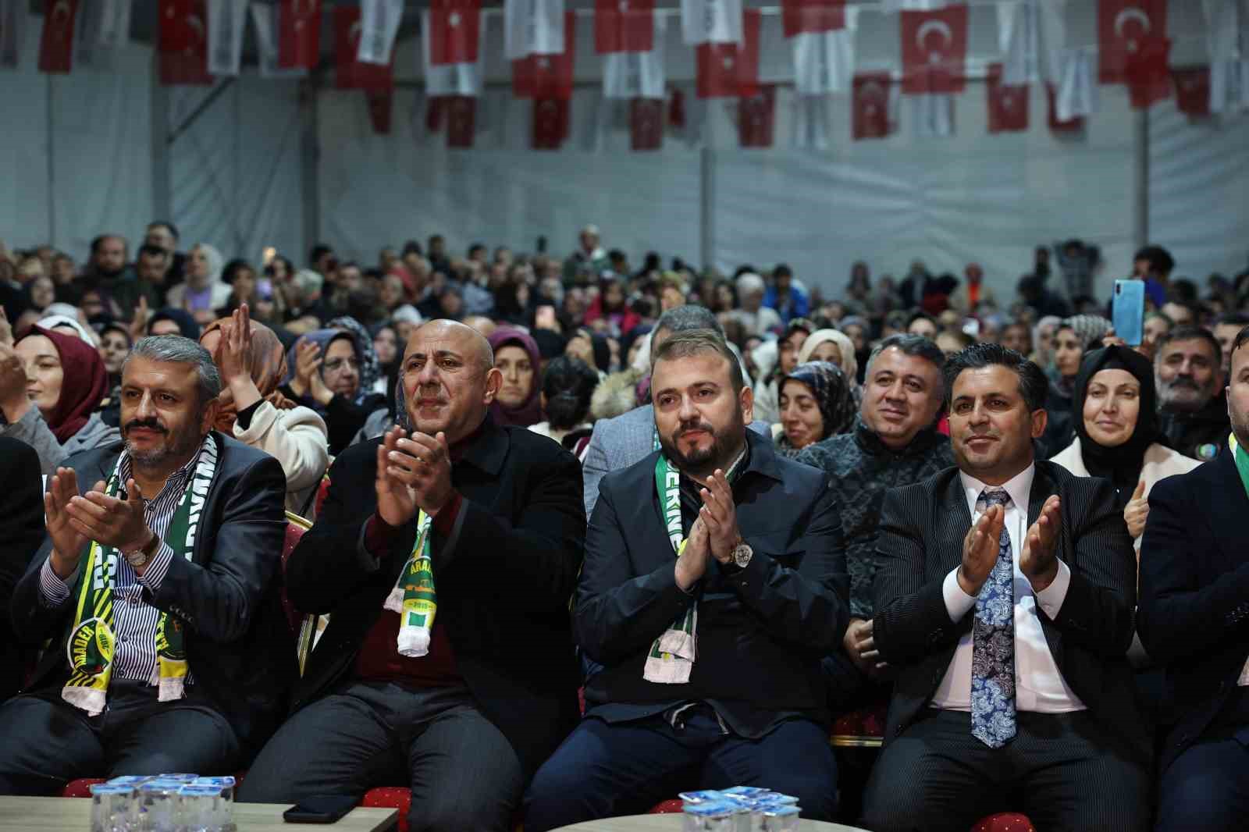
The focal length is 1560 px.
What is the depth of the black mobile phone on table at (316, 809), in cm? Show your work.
Edges: (287, 809), (353, 809)
Real size ≈ 14.8 cm
Size in pixels = 353 - 287 = 66 px
Distance = focal length * real size / size in pixels = 1560 * 14.8 / 66 = 349.8 cm
